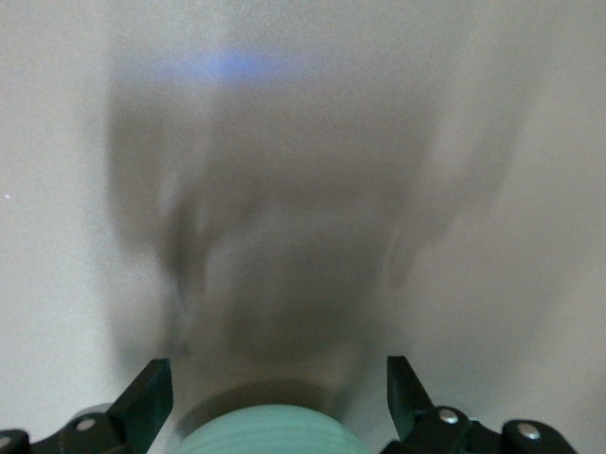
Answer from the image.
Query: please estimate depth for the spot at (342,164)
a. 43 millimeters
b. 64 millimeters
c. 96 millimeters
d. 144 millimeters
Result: d
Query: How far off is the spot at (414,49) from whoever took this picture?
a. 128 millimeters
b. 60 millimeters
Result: a
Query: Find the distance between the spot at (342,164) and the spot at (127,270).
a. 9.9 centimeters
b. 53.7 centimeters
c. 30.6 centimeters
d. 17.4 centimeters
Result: a
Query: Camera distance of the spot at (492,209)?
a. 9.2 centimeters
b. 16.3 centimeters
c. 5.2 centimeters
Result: b
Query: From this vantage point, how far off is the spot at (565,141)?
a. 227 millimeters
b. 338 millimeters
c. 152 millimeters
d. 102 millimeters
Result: c
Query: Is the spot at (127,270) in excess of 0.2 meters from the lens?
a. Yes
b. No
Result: b
